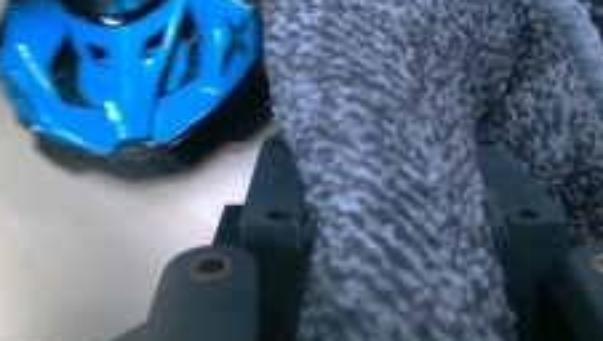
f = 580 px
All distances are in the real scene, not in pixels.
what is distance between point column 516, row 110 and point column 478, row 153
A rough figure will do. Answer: 1 cm.
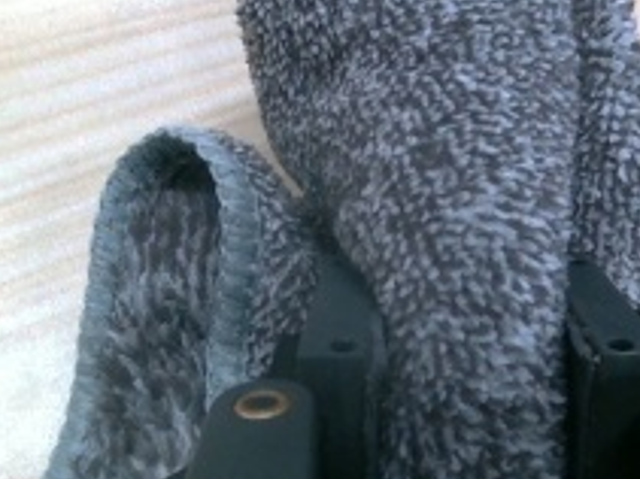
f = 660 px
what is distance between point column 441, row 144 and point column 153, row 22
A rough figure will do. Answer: 10 cm.
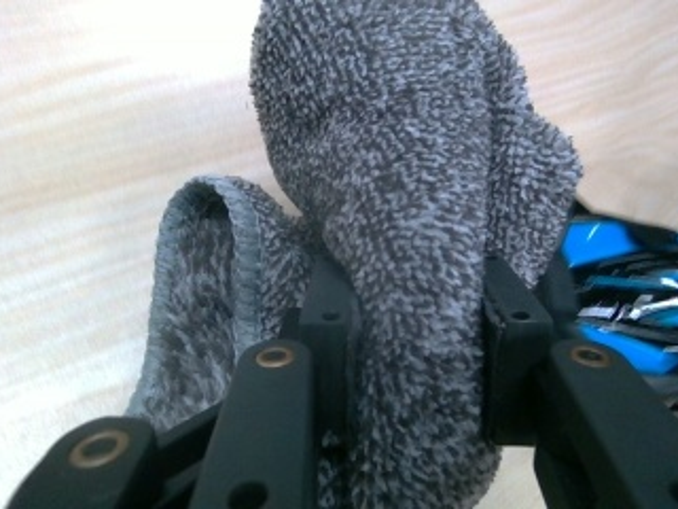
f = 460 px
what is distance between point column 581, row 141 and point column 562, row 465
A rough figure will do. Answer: 19 cm.
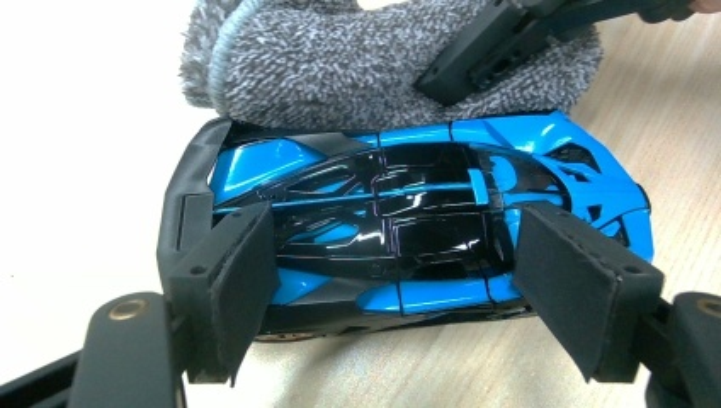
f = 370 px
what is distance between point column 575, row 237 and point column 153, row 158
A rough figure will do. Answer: 15 cm.
